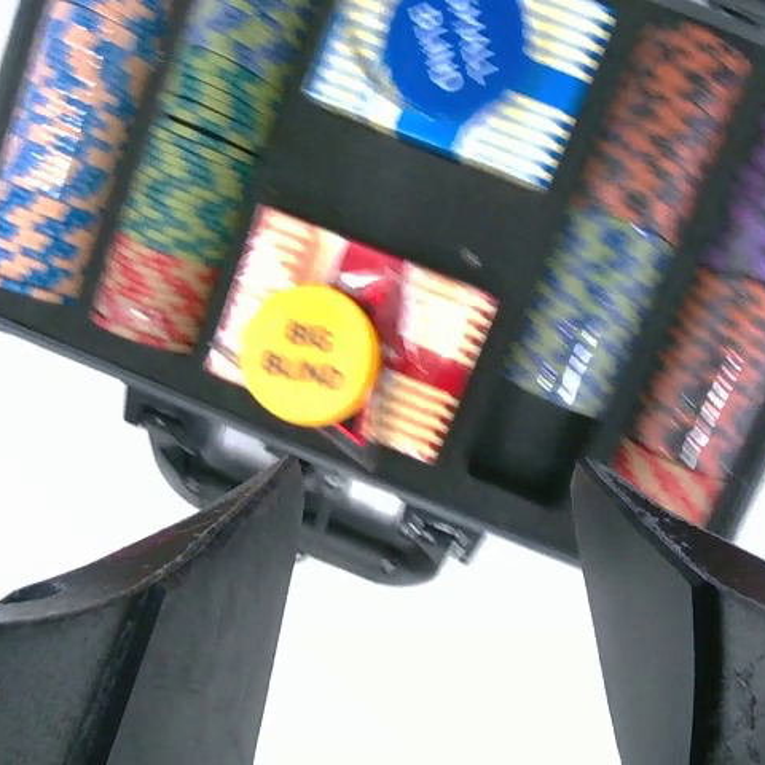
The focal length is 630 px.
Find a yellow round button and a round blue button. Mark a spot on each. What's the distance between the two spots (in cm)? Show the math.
Yellow round button: pixel (311, 343), depth ≈ 21.6 cm
Round blue button: pixel (456, 51), depth ≈ 20.4 cm
Offset in the image plane ≈ 10.8 cm
Depth offset = 21.6 - 20.4 = 1.2 cm
Straight-line distance = √(offset in the image plane² + depth offset²) = √(10.8² + 1.2²) = 10.9 cm
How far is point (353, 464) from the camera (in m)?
0.24
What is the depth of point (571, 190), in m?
0.23
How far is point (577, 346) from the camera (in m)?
0.22
